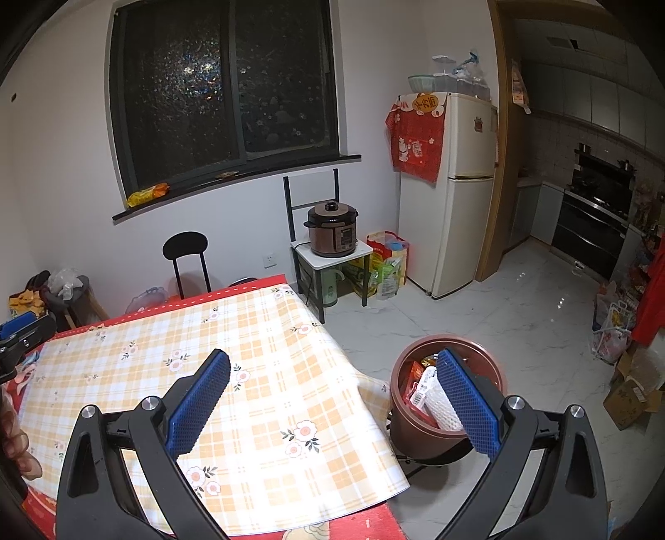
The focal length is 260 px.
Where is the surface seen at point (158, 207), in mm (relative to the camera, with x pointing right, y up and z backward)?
(-955, 380, -1150)

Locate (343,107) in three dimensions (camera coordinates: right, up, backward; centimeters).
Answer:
(8.0, 110.1, -140.5)

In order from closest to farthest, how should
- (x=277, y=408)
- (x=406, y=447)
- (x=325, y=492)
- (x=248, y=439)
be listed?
1. (x=325, y=492)
2. (x=248, y=439)
3. (x=277, y=408)
4. (x=406, y=447)

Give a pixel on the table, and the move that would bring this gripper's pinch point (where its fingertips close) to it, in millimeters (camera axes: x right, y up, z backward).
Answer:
(249,357), offset (-173, -137, -378)

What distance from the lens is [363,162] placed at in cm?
163.4

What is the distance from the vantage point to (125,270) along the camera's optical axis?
1.176m

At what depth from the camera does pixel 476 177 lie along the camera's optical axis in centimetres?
131.6

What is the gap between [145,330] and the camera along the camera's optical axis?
582 mm

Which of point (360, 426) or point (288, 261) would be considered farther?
point (288, 261)

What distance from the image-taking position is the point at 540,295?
1.634 meters

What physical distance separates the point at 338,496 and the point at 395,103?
6.499 feet

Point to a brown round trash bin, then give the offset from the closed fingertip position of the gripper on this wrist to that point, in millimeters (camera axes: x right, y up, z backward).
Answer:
(420, 432), offset (166, -254, -263)

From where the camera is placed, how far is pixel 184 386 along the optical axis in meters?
0.079

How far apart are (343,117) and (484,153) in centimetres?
93.8

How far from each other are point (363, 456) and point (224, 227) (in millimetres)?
1418

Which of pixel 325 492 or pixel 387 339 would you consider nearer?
pixel 325 492

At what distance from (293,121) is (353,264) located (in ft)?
3.456

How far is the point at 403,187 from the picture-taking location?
1655mm

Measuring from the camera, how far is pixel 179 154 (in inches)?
46.08
